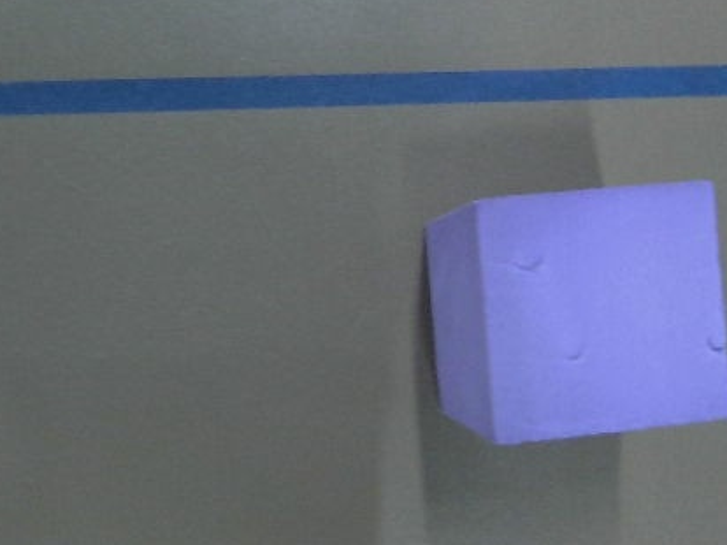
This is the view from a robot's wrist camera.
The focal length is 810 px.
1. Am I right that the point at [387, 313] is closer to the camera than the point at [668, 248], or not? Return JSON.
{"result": false}
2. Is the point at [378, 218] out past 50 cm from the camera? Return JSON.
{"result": false}
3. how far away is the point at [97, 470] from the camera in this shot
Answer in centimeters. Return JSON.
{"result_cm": 22.8}
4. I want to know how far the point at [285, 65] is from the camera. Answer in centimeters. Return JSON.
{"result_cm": 23.8}
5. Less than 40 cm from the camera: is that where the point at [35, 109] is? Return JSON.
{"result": true}
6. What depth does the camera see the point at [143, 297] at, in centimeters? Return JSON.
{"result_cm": 23.1}
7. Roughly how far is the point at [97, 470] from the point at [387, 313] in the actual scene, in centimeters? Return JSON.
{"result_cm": 9.5}
